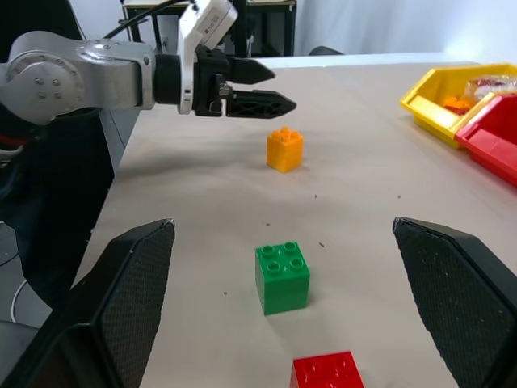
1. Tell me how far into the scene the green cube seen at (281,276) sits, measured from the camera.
20.2 centimetres.
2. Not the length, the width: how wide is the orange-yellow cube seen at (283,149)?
4.2 centimetres.
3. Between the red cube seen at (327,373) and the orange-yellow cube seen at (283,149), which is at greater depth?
The orange-yellow cube.
